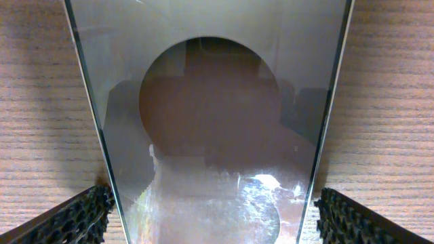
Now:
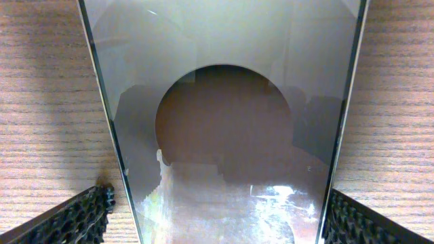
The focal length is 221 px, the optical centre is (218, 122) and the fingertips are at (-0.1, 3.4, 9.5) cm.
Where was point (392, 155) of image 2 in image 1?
[376, 138]
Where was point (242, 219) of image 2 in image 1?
[228, 201]
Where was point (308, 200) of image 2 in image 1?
[295, 181]
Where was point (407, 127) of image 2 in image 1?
[392, 110]
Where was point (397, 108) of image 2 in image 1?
[382, 90]
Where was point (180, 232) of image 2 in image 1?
[166, 215]
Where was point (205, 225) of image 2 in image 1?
[190, 208]
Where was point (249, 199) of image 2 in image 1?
[236, 181]
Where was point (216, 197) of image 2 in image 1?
[204, 181]
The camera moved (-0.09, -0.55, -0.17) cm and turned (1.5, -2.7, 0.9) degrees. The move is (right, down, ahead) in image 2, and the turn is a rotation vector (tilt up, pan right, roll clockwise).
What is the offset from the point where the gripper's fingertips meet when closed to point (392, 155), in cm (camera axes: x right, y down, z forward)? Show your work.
Same point in image 1: (376, 138)
Lens distortion: small
Corrected for the turn = (376, 138) rotated by (-1.5, 2.7, -0.9) degrees = (393, 142)
Parallax in y = 142 − 155 = -13 px
Pixels from centre = 142 − 122 = 20 px
Depth = (focal length × move down − pixels from centre × move ahead) ÷ parallax = (221 × (-0.55) − 20 × (-0.17)) ÷ (-13) = (-121.55 − (-3.4)) ÷ (-13) = -118.15 ÷ (-13) = 9.1 cm
Right of the camera = (x − centre x) × depth ÷ focal length = (392 − 218) × 9.1 ÷ 221 = 7.2 cm
Down from the camera = (y − centre y) × depth ÷ focal length = (155 − 122) × 9.1 ÷ 221 = 1.4 cm
From the fingertips = (right, down, depth) − fingertips = (7.2, 1.4, 9.1) − (-0.1, 3.4, 9.5) = (7.3, -2.0, -0.4) cm
If I closed now, would that point be between the fingertips? no
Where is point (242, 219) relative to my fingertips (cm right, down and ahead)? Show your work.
Same point in image 1: (228, 201)
Lens distortion: small
Corrected for the turn = (228, 201) rotated by (-1.5, 2.7, -0.9) degrees = (240, 208)
Parallax in y = 208 − 219 = -11 px
Pixels from centre = 208 − 122 = 86 px
Depth = (focal length × move down − pixels from centre × move ahead) ÷ parallax = (221 × (-0.55) − 86 × (-0.17)) ÷ (-11) = (-121.55 − (-14.62)) ÷ (-11) = -106.93 ÷ (-11) = 9.7 cm
Right of the camera = (x − centre x) × depth ÷ focal length = (242 − 218) × 9.7 ÷ 221 = 1.1 cm
Down from the camera = (y − centre y) × depth ÷ focal length = (219 − 122) × 9.7 ÷ 221 = 4.3 cm
From the fingertips = (right, down, depth) − fingertips = (1.1, 4.3, 9.7) − (-0.1, 3.4, 9.5) = (1.2, 0.9, 0.2) cm
If I closed now, would that point be between the fingertips? yes
